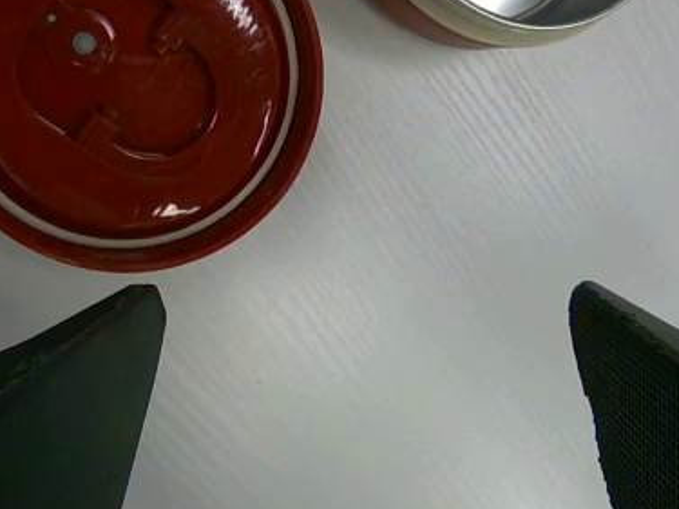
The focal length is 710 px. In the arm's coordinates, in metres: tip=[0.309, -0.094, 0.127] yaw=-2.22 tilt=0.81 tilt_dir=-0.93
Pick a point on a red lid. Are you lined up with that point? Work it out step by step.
Red lid: at (122, 51)
Where the gripper would land, going straight down: (277, 235)
Offset right in the picture ~ -0.050 m
Offset up in the picture ~ 0.061 m
Picture right, in the arm's axes = (cos(yaw), sin(yaw)) = (cos(-2.22), sin(-2.22)) = (-0.605, -0.797)
Picture up, in the arm's axes = (-sin(yaw), cos(yaw)) = (0.797, -0.605)
Move = offset right * picture right + offset up * picture up = -0.050 * (-0.605, -0.797) + 0.061 * (0.797, -0.605) = (0.079, 0.003) m
Target = tip + move = (0.309, -0.094) + (0.079, 0.003) = (0.388, -0.091) m
Length of the move = sqrt(0.079**2 + 0.003**2) = 0.079 m
Lined up (within 0.02 m)? 0.079 >= 0.02, so no
